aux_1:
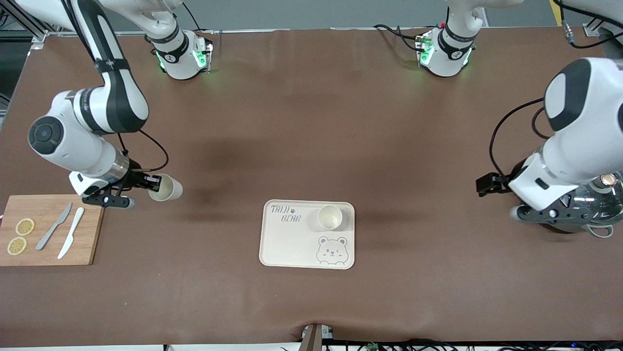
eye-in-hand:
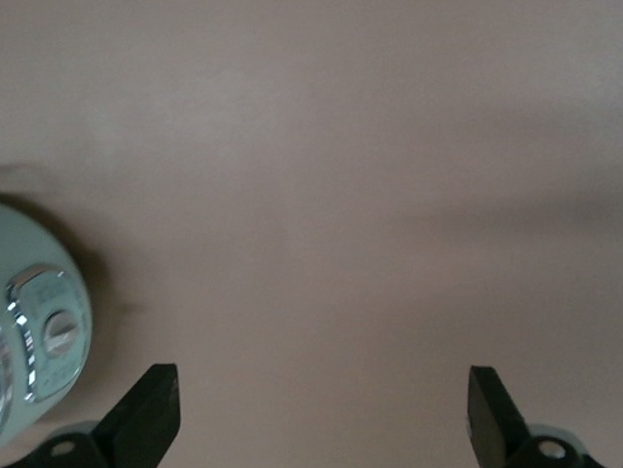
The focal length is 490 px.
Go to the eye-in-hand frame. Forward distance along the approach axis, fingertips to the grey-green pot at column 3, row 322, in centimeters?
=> 23.0 centimeters
